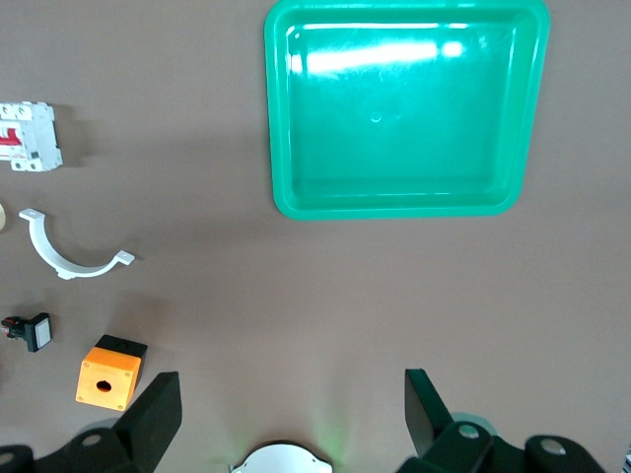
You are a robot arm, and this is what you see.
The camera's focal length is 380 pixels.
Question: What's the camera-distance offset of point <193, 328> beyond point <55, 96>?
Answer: about 12.8 cm

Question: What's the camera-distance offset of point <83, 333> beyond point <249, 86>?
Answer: about 12.4 cm

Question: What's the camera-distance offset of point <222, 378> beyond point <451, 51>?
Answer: about 17.1 cm

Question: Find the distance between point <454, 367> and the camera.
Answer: about 64.2 cm

